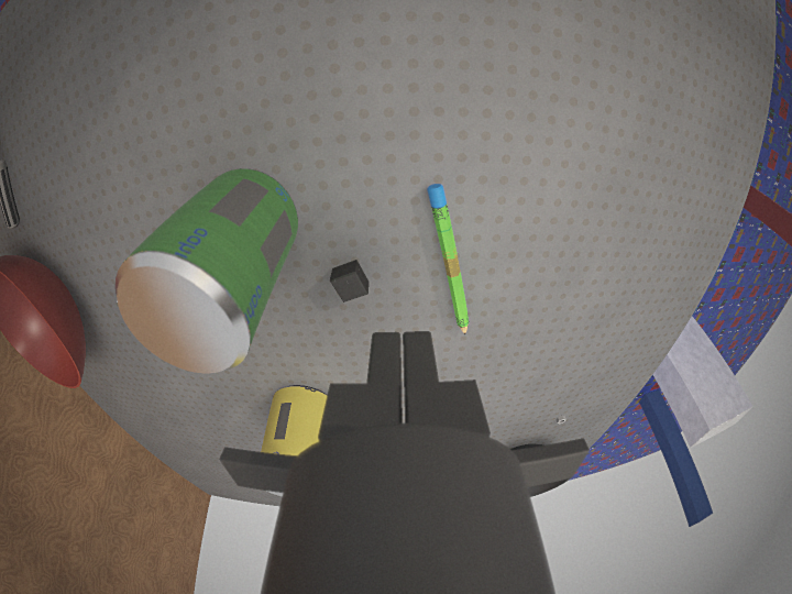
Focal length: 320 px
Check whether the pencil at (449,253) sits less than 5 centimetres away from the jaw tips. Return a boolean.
False
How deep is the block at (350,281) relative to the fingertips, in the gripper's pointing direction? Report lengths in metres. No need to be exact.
0.08 metres
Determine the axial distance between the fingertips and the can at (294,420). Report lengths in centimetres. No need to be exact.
8 centimetres
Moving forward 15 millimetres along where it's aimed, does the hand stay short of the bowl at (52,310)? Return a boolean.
True
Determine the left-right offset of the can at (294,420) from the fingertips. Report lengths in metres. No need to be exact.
Left 0.10 metres
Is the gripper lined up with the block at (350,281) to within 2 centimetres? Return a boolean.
False
